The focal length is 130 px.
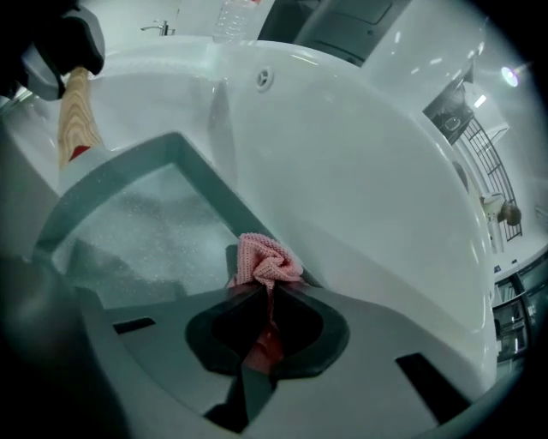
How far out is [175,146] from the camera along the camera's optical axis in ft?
0.296

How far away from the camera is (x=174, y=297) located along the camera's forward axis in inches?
2.97

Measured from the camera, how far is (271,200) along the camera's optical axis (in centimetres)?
11.9

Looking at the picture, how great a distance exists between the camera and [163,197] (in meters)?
0.092

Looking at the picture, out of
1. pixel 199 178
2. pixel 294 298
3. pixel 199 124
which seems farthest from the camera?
pixel 199 124

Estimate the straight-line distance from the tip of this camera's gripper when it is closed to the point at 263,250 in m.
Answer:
0.025

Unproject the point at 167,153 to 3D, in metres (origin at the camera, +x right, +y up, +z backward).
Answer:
(-0.098, 0.059, -0.093)

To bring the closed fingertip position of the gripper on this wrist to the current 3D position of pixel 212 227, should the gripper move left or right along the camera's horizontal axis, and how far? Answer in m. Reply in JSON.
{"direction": "left", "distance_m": 0.048}

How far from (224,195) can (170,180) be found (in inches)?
2.31

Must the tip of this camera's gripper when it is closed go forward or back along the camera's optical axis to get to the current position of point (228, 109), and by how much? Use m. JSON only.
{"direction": "forward", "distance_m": 0.029}

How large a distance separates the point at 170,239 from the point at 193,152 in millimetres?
74

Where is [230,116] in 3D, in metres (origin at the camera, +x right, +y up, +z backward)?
(-0.054, 0.130, -0.135)

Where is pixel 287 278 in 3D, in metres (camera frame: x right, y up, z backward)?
(0.012, -0.051, -0.102)

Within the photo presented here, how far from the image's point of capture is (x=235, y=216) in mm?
108

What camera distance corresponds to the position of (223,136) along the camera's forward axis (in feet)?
0.501

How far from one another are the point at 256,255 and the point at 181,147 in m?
0.115

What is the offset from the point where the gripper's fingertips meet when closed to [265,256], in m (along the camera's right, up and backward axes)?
(0.001, 0.020, -0.002)

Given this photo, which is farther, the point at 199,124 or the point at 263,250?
the point at 199,124

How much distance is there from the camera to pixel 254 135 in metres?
0.116

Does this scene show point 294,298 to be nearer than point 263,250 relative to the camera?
Yes

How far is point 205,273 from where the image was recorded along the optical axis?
0.314ft

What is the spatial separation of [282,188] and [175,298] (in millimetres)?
125

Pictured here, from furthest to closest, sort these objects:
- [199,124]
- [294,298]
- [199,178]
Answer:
1. [199,124]
2. [199,178]
3. [294,298]

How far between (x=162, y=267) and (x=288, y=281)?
10.3 cm

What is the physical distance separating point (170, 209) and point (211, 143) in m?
0.124

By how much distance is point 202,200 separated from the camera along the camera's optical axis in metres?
0.112
